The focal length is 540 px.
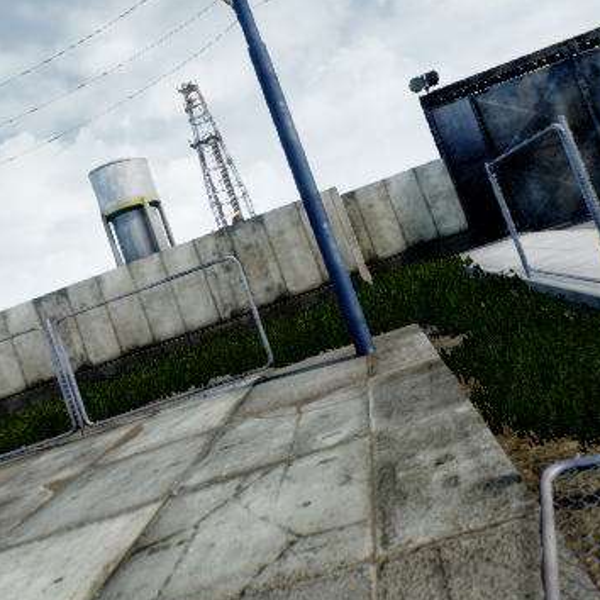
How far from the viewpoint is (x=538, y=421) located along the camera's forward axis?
4208 millimetres

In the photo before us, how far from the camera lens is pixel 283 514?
4030 millimetres

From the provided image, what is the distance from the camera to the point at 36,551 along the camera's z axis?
5122 millimetres

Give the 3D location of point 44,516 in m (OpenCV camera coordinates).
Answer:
(-2.75, 2.28, 6.12)

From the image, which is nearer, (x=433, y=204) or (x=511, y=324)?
(x=511, y=324)

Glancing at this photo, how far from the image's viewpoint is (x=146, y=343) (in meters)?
18.6

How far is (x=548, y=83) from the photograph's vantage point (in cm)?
1935

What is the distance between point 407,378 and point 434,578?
3587mm

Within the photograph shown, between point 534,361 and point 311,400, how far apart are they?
270 cm

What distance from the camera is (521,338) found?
6.07 m

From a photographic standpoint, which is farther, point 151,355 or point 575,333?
point 151,355

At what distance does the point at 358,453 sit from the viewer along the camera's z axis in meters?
4.63

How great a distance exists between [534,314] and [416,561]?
5147 millimetres

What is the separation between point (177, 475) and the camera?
230 inches

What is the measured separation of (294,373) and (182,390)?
12.6 ft

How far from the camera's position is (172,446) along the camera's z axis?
7.11 m

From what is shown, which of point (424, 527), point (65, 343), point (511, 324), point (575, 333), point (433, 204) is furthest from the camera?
point (433, 204)

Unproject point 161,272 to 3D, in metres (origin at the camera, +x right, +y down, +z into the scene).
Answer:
(-4.68, -1.03, 18.31)

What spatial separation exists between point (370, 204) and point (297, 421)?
50.5 ft

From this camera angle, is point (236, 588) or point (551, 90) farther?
point (551, 90)

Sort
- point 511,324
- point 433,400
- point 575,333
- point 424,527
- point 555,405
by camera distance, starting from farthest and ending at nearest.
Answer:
point 511,324 → point 575,333 → point 433,400 → point 555,405 → point 424,527

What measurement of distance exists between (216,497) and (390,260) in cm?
1663

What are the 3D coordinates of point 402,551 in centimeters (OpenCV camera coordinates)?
(54, 131, 307)
